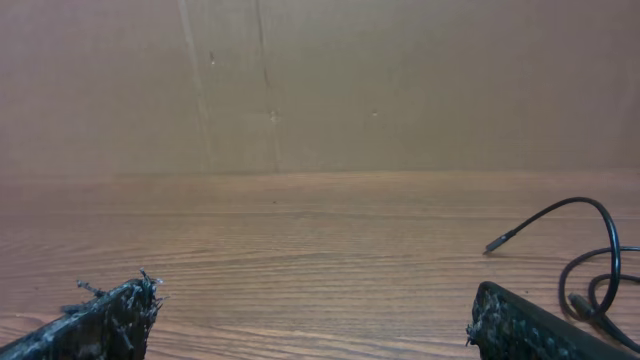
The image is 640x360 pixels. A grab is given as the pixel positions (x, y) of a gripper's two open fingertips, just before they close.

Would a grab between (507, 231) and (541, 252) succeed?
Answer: Yes

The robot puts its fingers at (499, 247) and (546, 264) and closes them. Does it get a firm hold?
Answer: No

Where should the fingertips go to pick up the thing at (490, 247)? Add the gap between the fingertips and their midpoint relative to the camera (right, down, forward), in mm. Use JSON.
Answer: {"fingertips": [[513, 226], [553, 248]], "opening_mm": 52, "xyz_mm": [263, 71, 393]}

